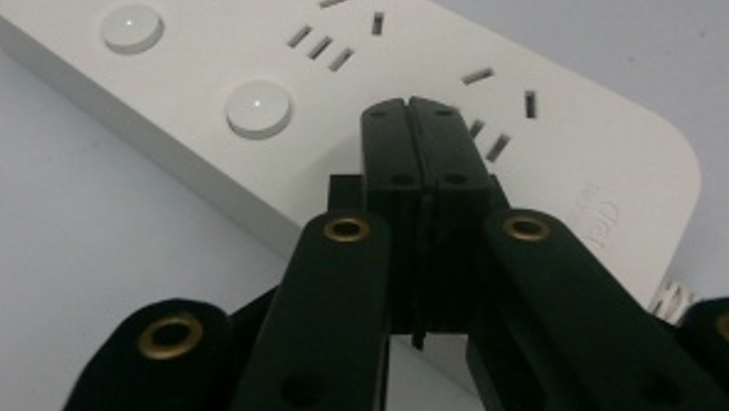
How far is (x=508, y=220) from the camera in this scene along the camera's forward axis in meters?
0.078

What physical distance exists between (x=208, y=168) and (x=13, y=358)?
0.222 ft

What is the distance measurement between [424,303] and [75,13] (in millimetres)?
117

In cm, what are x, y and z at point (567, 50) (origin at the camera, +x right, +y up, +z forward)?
(6.4, 4.9, 16.3)

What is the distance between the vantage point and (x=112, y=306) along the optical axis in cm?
13.5

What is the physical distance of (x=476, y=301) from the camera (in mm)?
85

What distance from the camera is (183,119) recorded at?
121 millimetres

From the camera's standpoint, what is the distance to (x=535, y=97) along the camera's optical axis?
0.120 m

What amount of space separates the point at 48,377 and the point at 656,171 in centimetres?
14.5

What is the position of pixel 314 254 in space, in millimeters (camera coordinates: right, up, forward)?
(-7, -6, 71)

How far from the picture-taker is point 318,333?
59mm

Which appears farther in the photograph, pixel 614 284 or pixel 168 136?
pixel 168 136

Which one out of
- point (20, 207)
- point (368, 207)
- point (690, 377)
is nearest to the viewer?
point (690, 377)

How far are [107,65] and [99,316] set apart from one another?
6.2 cm

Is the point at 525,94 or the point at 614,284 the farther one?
the point at 525,94

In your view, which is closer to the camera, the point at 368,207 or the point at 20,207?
the point at 368,207

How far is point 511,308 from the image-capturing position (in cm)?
6.7

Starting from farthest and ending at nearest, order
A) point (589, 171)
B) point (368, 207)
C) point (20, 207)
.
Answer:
point (20, 207) → point (589, 171) → point (368, 207)

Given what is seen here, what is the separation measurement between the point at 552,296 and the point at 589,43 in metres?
0.128

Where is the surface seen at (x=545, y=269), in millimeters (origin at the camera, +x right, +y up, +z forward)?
(23, -8, 68)

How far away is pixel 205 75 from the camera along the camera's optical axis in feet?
0.414

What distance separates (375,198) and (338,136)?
0.039 meters

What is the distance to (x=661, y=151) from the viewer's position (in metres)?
0.112
